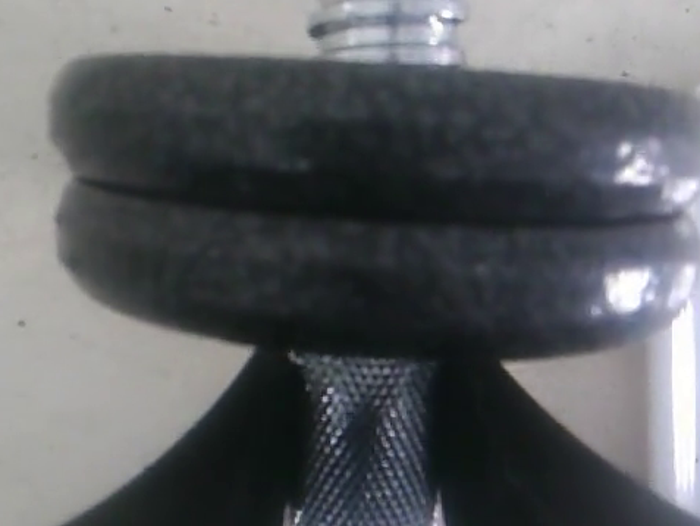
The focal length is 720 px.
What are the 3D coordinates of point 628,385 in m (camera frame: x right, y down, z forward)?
(0.077, 0.034, 0.200)

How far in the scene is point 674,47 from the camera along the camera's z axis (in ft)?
0.663

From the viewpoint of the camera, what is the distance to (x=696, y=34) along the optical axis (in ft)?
0.668

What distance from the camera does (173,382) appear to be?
0.170 meters

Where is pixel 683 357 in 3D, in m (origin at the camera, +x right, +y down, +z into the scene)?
(0.094, 0.027, 0.203)

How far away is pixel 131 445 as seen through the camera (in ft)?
0.555

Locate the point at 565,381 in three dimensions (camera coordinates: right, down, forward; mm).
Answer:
(59, 32, 196)

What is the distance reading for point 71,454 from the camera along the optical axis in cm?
16.6

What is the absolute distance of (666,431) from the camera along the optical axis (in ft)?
0.663

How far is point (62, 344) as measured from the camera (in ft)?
0.540

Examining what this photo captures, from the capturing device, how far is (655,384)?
20.1cm

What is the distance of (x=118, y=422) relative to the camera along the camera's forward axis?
0.168 metres

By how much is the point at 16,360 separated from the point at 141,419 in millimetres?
30
